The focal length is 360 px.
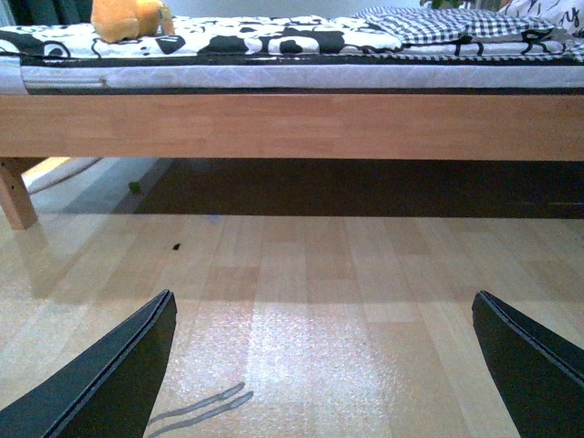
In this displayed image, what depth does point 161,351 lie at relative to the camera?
9.2cm

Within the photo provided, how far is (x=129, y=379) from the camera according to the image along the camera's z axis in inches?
3.06

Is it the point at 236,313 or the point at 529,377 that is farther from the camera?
the point at 236,313

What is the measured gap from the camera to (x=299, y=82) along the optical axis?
907 millimetres

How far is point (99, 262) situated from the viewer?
1.01 meters

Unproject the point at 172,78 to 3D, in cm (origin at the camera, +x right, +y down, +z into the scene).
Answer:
(-30.0, -36.7, 91.2)

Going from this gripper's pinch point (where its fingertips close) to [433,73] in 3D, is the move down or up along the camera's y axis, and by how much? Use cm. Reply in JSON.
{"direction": "up", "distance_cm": 39.3}

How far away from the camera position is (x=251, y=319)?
2.753ft

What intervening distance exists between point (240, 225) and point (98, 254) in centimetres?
42.1

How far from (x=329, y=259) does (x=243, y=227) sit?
30.7 cm

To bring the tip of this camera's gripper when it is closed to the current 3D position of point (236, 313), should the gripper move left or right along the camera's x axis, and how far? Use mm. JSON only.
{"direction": "left", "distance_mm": 138}

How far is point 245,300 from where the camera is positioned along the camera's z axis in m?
0.89

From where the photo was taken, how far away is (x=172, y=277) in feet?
3.13

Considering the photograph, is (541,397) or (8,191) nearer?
(541,397)

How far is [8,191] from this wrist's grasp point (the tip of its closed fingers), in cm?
131.6

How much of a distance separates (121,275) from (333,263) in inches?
22.50

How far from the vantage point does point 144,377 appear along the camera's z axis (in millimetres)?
84

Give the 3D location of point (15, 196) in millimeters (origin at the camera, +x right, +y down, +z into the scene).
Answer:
(-855, -82, 1110)

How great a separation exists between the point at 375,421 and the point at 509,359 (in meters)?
0.62

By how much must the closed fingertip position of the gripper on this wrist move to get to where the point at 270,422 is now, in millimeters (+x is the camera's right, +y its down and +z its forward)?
(-44, 318, 514)

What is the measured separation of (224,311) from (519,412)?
82.0cm

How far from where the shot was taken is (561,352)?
0.07m

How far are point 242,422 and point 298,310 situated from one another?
0.965 feet

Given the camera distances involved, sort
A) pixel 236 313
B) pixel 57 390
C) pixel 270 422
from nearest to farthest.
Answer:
pixel 57 390, pixel 270 422, pixel 236 313

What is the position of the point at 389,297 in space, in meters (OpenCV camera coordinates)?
(0.240, 0.183, 0.898)

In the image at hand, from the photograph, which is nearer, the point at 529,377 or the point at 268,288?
the point at 529,377

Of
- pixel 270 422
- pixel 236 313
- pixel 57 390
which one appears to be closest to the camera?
pixel 57 390
